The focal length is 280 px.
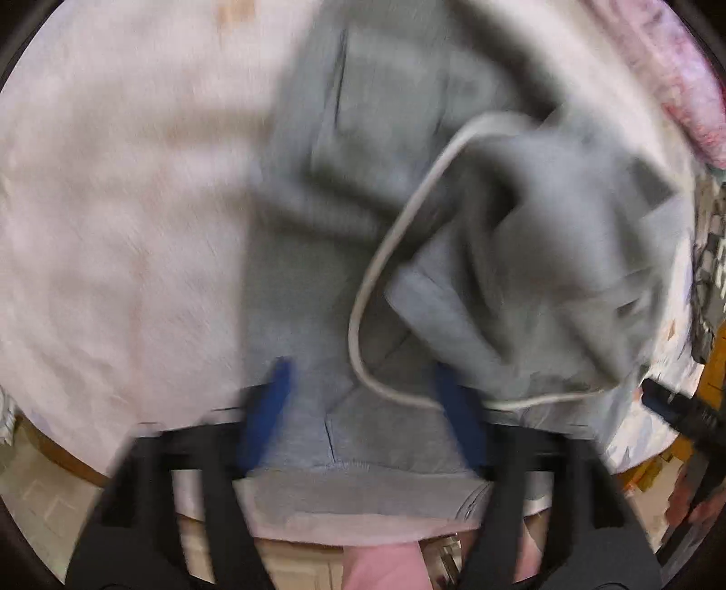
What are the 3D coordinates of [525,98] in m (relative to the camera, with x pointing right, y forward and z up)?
(0.096, 0.114, 0.114)

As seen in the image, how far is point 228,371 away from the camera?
12.2 cm

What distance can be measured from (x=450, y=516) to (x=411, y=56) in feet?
1.088

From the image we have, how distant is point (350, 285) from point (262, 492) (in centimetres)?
14.8

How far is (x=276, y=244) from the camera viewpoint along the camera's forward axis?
115mm

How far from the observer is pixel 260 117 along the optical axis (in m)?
0.101

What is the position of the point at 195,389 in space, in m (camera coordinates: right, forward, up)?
(-0.088, 0.120, -0.051)

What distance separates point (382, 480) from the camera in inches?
5.89

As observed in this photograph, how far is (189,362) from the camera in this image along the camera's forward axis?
11.8 cm

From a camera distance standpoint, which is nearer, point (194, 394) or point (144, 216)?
point (144, 216)

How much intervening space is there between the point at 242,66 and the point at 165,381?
166 millimetres

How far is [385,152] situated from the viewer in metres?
0.107

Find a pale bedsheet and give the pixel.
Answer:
[113,218]

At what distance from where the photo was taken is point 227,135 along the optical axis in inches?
3.93

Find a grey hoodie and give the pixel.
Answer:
(317,253)

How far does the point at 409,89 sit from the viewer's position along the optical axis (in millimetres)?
103
